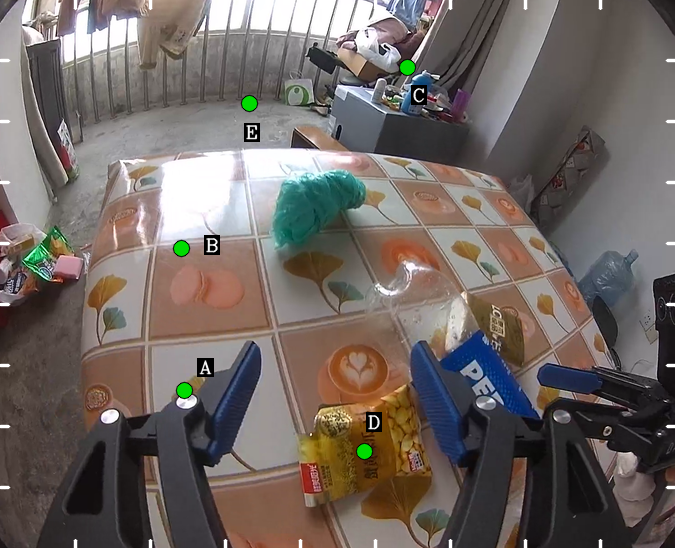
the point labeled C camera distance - 113.9 centimetres
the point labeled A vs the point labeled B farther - the point labeled B
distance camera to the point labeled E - 171.7 centimetres
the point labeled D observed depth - 13.7 centimetres
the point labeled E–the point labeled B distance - 200.2 centimetres
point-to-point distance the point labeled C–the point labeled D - 158.7 centimetres
